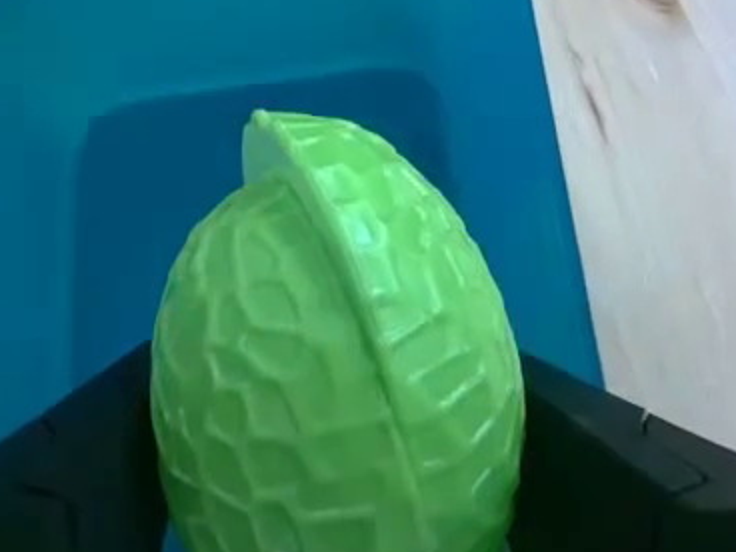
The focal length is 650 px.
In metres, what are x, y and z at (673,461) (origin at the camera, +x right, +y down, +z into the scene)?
(0.030, 0.018, 0.071)

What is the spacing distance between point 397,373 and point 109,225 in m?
0.132

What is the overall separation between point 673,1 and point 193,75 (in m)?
0.132

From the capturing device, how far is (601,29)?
7.17 inches

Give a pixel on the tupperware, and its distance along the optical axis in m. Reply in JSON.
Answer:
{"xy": [1, 131], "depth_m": 0.148}

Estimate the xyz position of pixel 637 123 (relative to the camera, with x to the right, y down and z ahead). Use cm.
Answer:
(6.8, -3.9, 17.6)

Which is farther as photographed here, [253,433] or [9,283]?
[9,283]

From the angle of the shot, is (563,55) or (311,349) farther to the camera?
(563,55)

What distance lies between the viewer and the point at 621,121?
6.92 inches

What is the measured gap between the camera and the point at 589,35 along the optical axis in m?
0.182

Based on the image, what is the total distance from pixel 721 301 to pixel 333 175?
125 mm

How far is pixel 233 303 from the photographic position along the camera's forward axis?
71 millimetres

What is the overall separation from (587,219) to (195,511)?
0.128 metres

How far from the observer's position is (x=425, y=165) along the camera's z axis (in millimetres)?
173

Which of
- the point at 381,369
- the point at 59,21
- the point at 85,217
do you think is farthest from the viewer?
the point at 85,217

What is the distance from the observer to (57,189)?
171 mm

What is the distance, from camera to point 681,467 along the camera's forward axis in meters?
0.069

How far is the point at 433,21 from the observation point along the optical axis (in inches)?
6.08
